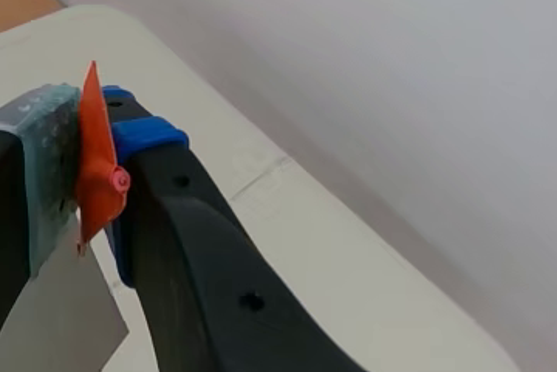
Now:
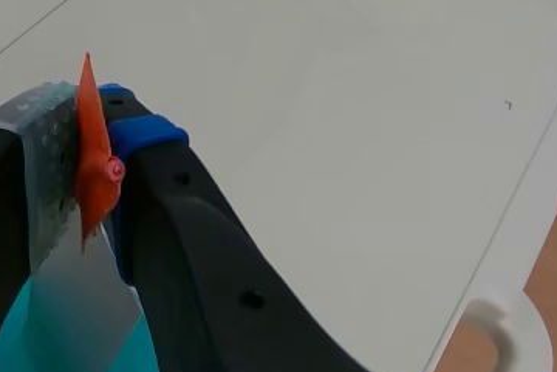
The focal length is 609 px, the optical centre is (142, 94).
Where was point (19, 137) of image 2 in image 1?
on the gripper
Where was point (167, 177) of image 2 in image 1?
on the gripper
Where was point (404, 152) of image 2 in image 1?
out of view
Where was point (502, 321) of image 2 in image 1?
out of view
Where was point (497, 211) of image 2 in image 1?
out of view
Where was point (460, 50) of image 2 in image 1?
out of view
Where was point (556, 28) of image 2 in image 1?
out of view
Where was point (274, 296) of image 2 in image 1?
on the gripper
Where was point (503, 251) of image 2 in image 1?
out of view
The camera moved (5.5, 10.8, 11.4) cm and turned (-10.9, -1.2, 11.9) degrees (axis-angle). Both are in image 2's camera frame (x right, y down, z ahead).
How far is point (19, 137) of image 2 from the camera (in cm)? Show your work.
Same point in image 1: it moves with the camera, so can't triangulate
Depth ≈ 10.2 cm
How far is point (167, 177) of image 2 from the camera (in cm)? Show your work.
Same point in image 1: it moves with the camera, so can't triangulate
Depth ≈ 9.3 cm
